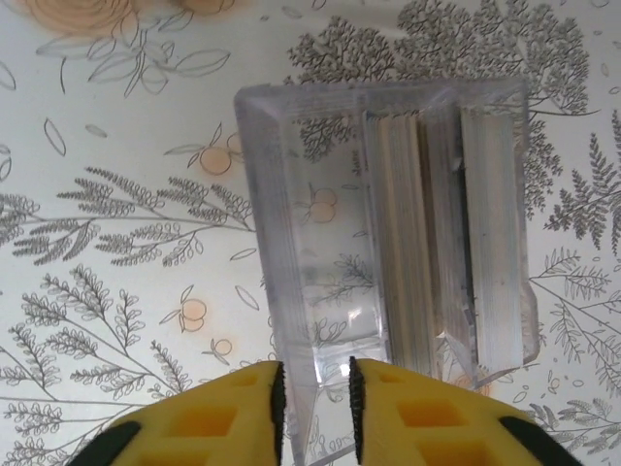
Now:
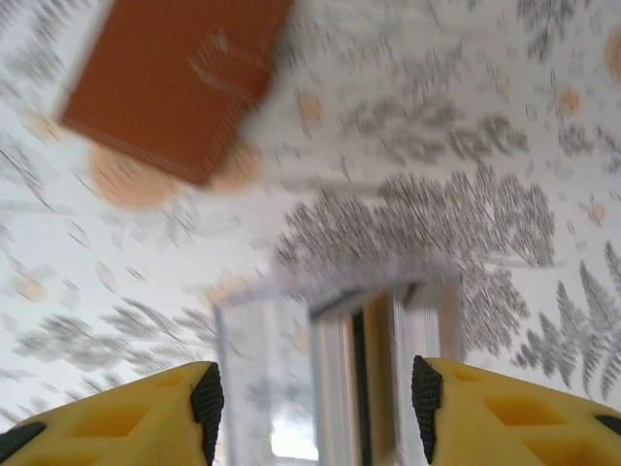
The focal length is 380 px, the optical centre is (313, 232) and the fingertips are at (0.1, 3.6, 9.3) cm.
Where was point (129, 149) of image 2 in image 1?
out of view
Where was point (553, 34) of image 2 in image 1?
out of view
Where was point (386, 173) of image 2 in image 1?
out of view
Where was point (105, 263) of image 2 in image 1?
[48, 115]
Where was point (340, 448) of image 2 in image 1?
[414, 299]
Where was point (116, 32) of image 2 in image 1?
out of view
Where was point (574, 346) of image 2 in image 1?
[605, 204]
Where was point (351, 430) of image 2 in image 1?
[427, 270]
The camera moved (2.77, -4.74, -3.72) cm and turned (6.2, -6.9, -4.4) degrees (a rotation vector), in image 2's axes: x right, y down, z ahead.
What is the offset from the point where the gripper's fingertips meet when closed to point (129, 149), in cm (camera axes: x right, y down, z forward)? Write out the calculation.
Same point in image 1: out of view, so can't triangulate
Depth by eye ≈ 16.3 cm
Right of the camera = (x - centre x) * depth / focal length = (129 - 313) * 16.3 / 380 = -7.9 cm
Down from the camera = (y - centre y) * depth / focal length = (149 - 232) * 16.3 / 380 = -3.6 cm
From the fingertips = (right, down, depth) - fingertips = (-7.9, -3.6, 16.3) - (0.1, 3.6, 9.3) = (-8.0, -7.2, 7.0) cm
Between the fingers? no
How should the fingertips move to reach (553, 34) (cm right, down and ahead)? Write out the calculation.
Same point in image 1: out of view, so can't triangulate
Depth by eye ≈ 20.9 cm
Right of the camera ≈ 13.4 cm
Down from the camera ≈ -11.1 cm
From the fingertips = (right, down, depth) - fingertips = (13.4, -11.1, 20.9) - (0.1, 3.6, 9.3) = (13.3, -14.7, 11.6) cm
Between the fingers? no
